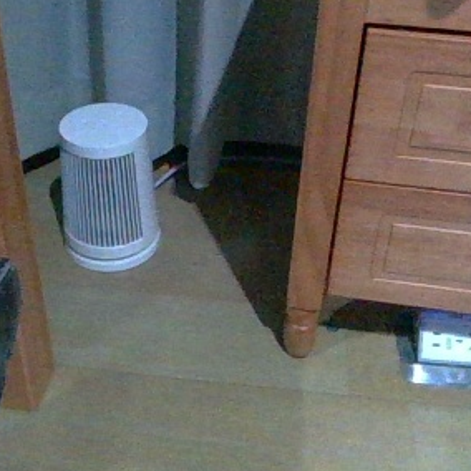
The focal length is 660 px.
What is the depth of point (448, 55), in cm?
52.2
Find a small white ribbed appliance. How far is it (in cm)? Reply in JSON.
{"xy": [106, 165], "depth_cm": 81.7}
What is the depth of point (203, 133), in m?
0.945
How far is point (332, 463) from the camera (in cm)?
66.0
